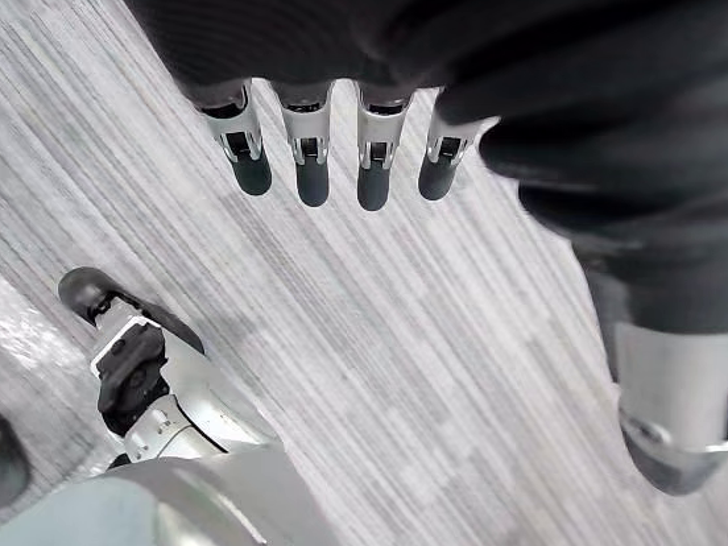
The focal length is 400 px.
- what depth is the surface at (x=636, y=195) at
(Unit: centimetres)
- 6.3 cm
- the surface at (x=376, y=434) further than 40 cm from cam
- Yep
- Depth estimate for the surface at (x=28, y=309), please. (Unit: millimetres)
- 499 mm
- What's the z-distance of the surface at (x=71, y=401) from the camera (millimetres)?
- 510 mm
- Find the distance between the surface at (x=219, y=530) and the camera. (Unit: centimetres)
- 12.9 cm
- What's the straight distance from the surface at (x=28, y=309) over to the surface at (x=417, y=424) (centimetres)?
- 57.4 cm
